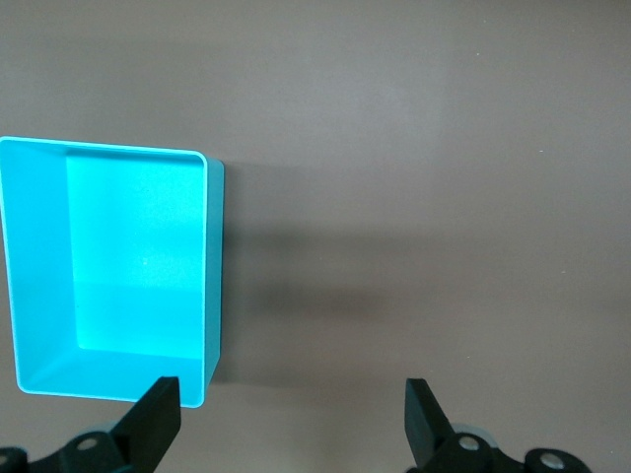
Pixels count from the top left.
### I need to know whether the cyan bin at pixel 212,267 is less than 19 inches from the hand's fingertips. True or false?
true

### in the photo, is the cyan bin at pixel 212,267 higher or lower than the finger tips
higher

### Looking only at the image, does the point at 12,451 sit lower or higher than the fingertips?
lower

